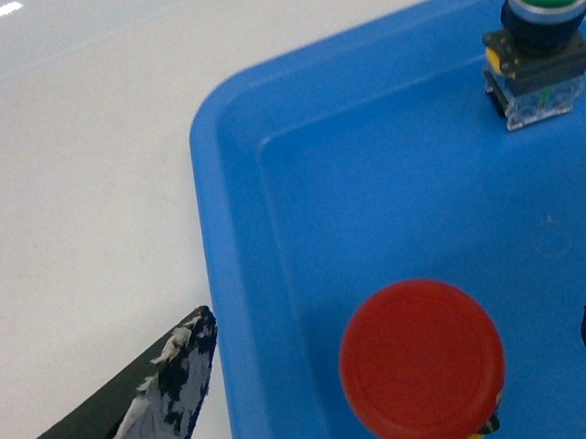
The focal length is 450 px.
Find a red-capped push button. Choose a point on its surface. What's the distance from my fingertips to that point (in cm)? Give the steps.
Where the fingertips would meet: at (398, 315), depth ≈ 10.0 cm
Red-capped push button: at (422, 365), depth ≈ 9.9 cm
Forward = object depth − fingertip depth = 9.9 − 10.0 = -0.1 cm
Right of the fingertips ≈ 0.6 cm
Down from the fingertips ≈ 1.1 cm
Straight-line distance = √(forward² + right² + down²) = √((-0.1)² + 0.6² + 1.1²) = 1.3 cm
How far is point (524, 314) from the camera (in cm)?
17.1
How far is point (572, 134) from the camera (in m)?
0.203
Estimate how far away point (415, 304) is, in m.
0.105
